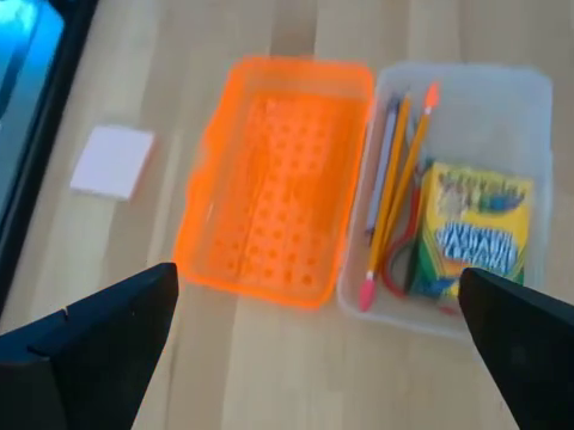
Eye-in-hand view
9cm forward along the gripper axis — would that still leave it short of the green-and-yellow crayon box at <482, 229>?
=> Yes.
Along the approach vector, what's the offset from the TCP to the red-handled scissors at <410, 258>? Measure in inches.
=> 6.7in.
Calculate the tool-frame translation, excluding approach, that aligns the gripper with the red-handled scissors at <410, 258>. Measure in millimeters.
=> 85mm right, 74mm down.
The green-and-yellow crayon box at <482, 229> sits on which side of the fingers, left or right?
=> Right.
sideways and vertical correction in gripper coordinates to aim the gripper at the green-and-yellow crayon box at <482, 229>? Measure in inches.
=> 5.0in right, 1.7in down.
